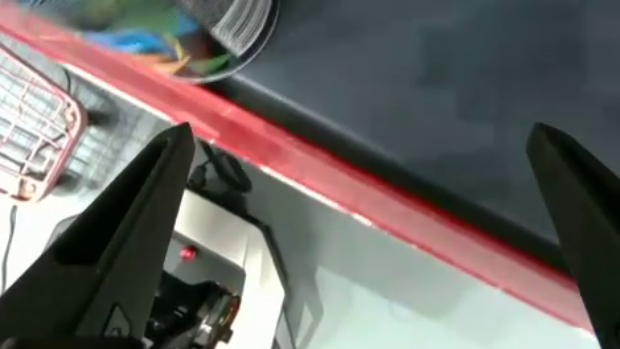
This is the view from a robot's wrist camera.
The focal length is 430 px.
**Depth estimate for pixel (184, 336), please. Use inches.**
37.6in

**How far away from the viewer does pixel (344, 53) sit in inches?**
7.1in

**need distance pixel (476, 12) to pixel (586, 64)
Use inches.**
2.0in

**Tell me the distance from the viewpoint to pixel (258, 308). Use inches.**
37.4in

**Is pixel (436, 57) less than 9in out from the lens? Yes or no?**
yes

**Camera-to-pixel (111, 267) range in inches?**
3.2in

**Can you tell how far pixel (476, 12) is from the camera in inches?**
7.0in

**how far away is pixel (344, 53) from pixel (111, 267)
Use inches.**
5.1in

